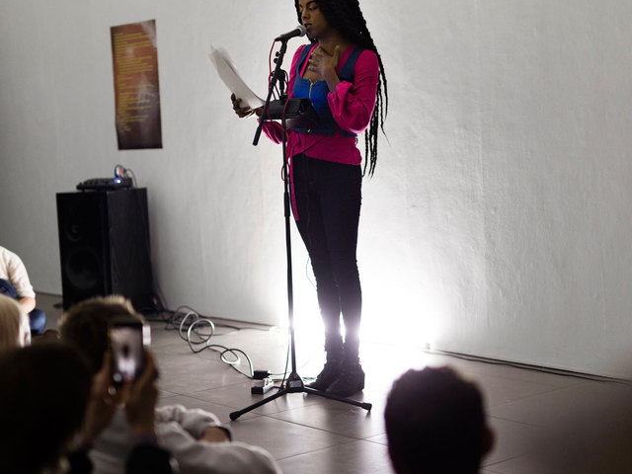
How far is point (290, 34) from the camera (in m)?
3.872
